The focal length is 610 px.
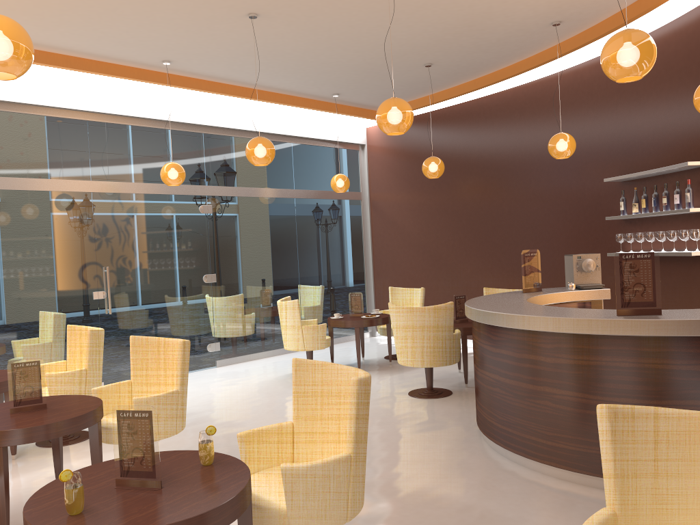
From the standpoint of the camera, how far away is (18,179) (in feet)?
23.1

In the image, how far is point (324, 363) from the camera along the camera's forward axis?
3311 millimetres

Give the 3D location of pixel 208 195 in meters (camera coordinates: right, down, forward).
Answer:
(-2.04, -0.97, 8.77)

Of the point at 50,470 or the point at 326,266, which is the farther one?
the point at 326,266

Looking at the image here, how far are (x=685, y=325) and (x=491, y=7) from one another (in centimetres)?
403

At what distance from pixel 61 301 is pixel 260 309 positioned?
2.94 m

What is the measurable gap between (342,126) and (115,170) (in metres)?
4.14

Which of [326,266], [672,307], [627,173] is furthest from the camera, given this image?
[326,266]

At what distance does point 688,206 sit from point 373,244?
581 centimetres

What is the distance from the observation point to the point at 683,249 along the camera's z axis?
20.7 ft

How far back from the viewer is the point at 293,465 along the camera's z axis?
2.65 m

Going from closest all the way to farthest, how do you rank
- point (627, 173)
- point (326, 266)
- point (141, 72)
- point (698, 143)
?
point (698, 143), point (627, 173), point (141, 72), point (326, 266)

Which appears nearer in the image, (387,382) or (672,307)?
(672,307)

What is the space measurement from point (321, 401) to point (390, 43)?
510 cm

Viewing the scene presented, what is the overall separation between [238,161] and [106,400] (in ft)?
17.3

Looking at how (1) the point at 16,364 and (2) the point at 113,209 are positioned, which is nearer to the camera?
(1) the point at 16,364

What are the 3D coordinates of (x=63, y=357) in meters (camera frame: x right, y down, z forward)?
(-3.47, 1.16, 7.34)

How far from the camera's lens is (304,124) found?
9.97m

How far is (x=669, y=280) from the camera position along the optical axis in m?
6.53

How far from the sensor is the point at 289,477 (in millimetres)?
2639

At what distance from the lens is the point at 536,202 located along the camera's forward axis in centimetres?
842

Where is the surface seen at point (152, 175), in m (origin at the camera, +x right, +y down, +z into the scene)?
(-2.67, -1.18, 8.19)

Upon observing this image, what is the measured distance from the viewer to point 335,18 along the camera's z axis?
246 inches
